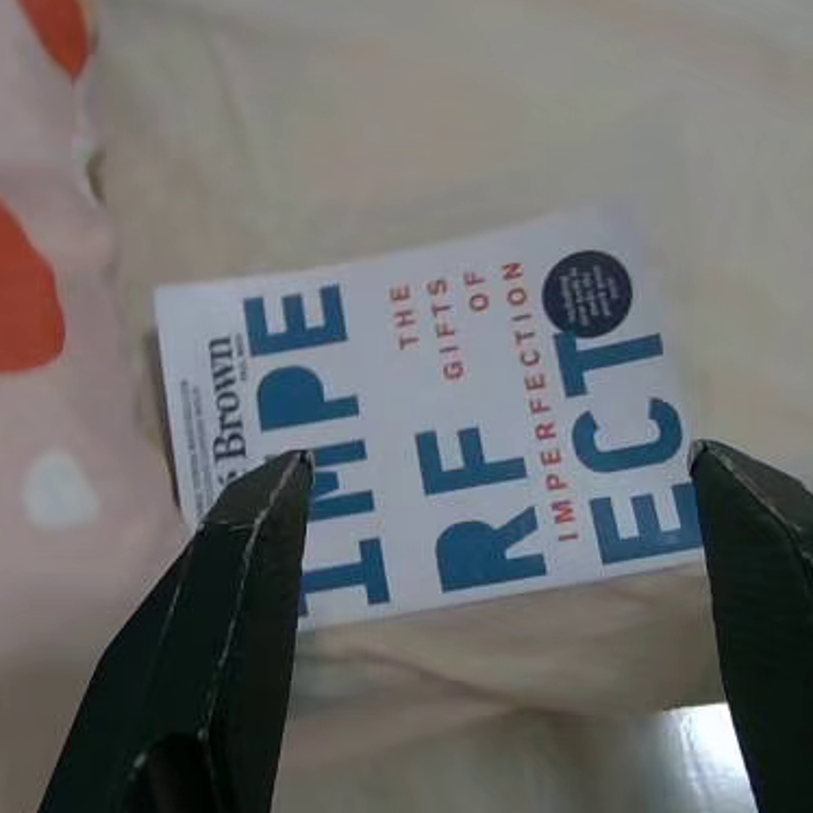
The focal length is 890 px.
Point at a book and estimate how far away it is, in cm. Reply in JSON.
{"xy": [479, 388], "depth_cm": 34.6}
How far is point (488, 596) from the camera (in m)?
0.327
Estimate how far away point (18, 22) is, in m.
0.333
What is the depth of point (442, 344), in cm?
35.1
